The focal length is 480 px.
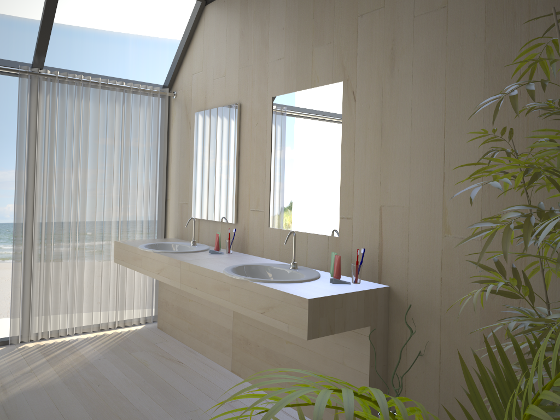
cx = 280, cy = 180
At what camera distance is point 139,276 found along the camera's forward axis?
4.17m

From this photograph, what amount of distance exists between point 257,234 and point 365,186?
1015mm

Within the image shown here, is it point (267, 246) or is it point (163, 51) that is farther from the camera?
point (163, 51)

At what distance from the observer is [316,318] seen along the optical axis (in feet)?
6.86

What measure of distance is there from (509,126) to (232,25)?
233 centimetres

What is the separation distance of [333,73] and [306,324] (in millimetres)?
1417

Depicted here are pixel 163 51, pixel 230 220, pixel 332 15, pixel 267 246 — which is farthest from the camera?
pixel 163 51

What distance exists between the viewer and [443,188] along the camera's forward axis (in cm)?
216

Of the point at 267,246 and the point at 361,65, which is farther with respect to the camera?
the point at 267,246

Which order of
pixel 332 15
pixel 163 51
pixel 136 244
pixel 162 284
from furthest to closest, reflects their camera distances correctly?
pixel 163 51
pixel 162 284
pixel 136 244
pixel 332 15

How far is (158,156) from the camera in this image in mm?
4314

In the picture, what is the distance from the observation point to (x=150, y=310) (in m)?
4.24

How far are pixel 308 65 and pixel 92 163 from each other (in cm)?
206

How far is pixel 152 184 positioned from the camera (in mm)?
4268

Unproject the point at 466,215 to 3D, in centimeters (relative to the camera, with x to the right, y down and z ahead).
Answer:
(80, 15, 207)

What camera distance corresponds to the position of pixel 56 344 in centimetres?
369

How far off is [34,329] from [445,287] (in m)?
3.09

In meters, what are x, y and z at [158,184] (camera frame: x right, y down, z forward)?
(-1.08, 0.03, 4.31)

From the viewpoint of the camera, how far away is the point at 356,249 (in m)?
2.57

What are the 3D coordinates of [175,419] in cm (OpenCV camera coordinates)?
(-56, 127, 257)

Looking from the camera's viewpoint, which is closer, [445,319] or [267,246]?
[445,319]

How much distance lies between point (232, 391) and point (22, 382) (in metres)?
1.30

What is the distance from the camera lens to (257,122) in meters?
3.33
